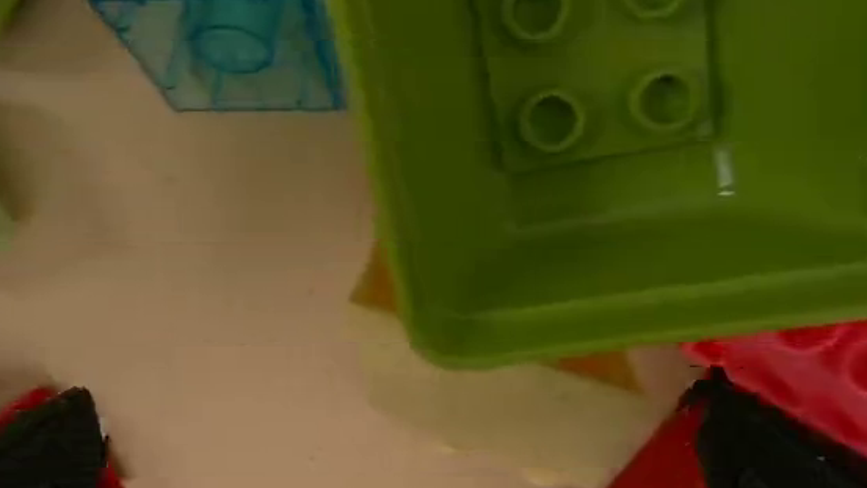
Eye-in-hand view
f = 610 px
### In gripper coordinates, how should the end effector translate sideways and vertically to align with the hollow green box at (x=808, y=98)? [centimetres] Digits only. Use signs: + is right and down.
(5.3, -4.9)

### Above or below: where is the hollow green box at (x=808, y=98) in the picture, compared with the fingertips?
above

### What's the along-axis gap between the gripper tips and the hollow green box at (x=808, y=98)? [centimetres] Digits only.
0.7

